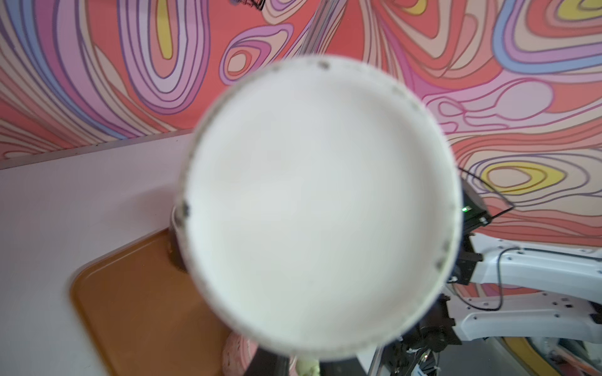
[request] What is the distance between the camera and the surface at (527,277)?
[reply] 0.315 meters
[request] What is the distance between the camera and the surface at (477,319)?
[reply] 0.395 meters
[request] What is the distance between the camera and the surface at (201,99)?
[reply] 0.606 meters
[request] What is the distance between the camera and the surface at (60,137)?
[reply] 0.422 meters
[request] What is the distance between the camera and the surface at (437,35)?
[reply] 0.549 meters
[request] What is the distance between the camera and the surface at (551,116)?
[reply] 0.480 meters
